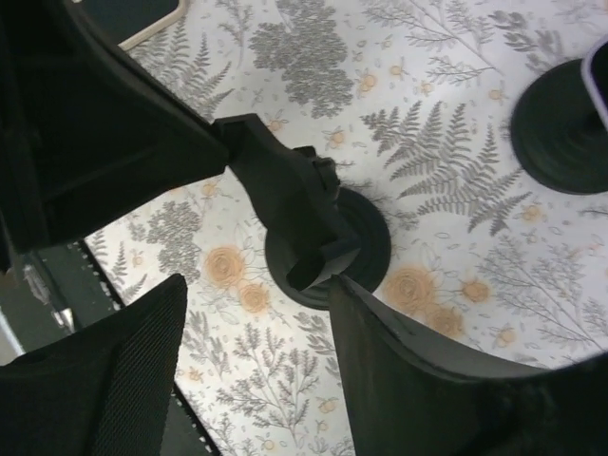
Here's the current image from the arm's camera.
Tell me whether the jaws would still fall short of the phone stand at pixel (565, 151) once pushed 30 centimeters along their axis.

no

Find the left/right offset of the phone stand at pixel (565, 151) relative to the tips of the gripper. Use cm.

The left/right gap between the gripper fingers and the phone stand at pixel (565, 151) measures 25.0 centimeters to the right.

